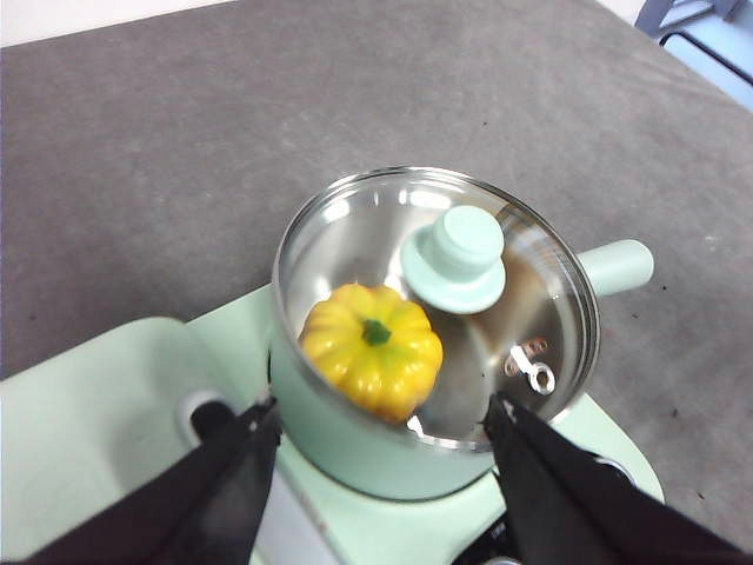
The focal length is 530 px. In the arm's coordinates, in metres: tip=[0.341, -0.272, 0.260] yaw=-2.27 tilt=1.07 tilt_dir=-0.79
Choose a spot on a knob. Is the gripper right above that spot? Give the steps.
Knob: pixel (455, 258)
Spot straight below the gripper: (338, 552)
Error right in the picture: about 0.037 m
Error up in the picture: about 0.095 m
Picture right, in the arm's axes = (cos(yaw), sin(yaw)) = (cos(-2.27), sin(-2.27)) = (-0.644, -0.765)
Picture up, in the arm's axes = (-sin(yaw), cos(yaw)) = (0.765, -0.644)
Move = error right * picture right + error up * picture up = 0.037 * (-0.644, -0.765) + 0.095 * (0.765, -0.644) = (0.049, -0.089) m
New position = tip + move = (0.341, -0.272) + (0.049, -0.089) = (0.390, -0.361) m
Distance to move = sqrt(0.049^2 + (-0.089)^2) = 0.102 m
Lined up (within 0.02 m)? 0.102 >= 0.02, so no
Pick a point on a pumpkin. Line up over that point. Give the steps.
Pumpkin: pixel (373, 351)
Spot straight below the gripper: (338, 552)
Error right in the picture: about 0.012 m
Error up in the picture: about 0.094 m
Picture right, in the arm's axes = (cos(yaw), sin(yaw)) = (cos(-2.27), sin(-2.27)) = (-0.644, -0.765)
Picture up, in the arm's axes = (-sin(yaw), cos(yaw)) = (0.765, -0.644)
Move = error right * picture right + error up * picture up = 0.012 * (-0.644, -0.765) + 0.094 * (0.765, -0.644) = (0.064, -0.070) m
New position = tip + move = (0.341, -0.272) + (0.064, -0.070) = (0.405, -0.342) m
Distance to move = sqrt(0.064^2 + (-0.070)^2) = 0.095 m
Lined up before the move (within 0.02 m)? 0.095 >= 0.02, so no
